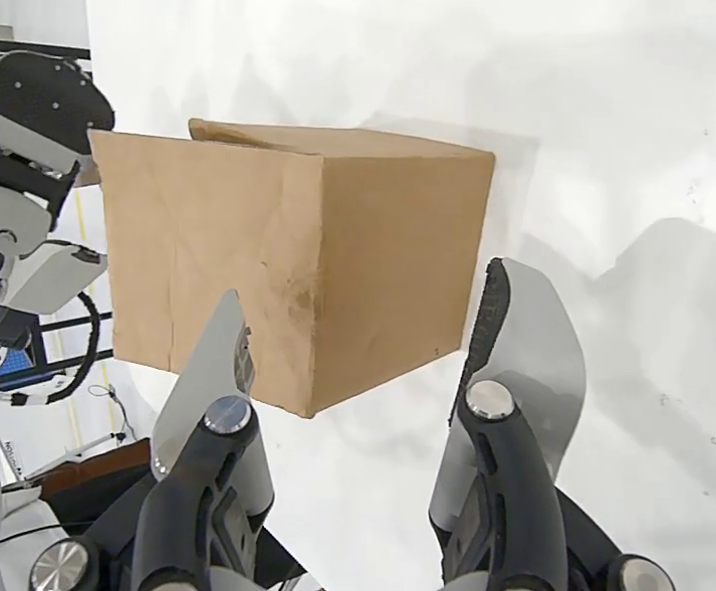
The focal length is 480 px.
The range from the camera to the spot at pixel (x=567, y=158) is 154 millimetres.
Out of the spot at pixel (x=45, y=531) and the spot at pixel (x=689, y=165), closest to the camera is the spot at pixel (x=689, y=165).
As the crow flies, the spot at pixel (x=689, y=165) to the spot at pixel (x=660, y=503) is 107 millimetres.
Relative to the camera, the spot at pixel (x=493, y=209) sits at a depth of 179 millimetres.
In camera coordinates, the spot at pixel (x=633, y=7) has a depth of 131 millimetres.
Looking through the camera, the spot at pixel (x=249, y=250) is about 140 millimetres away.
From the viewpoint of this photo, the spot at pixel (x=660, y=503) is 153 millimetres away.
